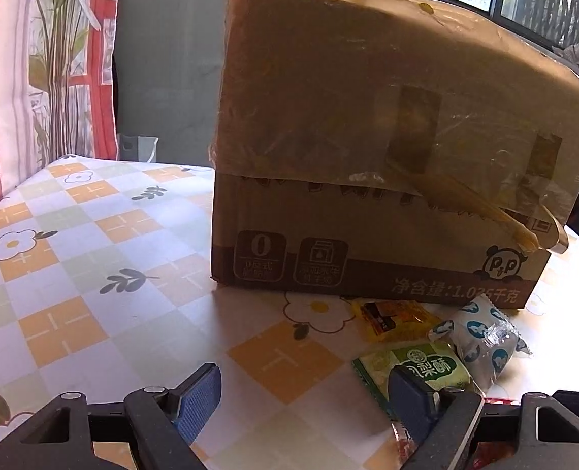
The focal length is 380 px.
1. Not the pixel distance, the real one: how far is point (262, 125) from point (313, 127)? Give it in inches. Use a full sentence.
The actual distance between point (262, 125) and point (313, 127) is close to 1.2 inches.
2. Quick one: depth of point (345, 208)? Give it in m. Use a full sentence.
Point (345, 208) sits 0.255 metres from the camera.
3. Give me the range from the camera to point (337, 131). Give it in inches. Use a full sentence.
The camera sees point (337, 131) at a depth of 8.9 inches.
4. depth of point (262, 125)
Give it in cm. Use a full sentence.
From the lens, point (262, 125) is about 22.6 centimetres away.
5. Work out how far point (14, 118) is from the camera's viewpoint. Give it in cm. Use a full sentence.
The camera is separated from point (14, 118) by 42.2 centimetres.
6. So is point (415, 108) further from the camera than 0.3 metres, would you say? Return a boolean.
False
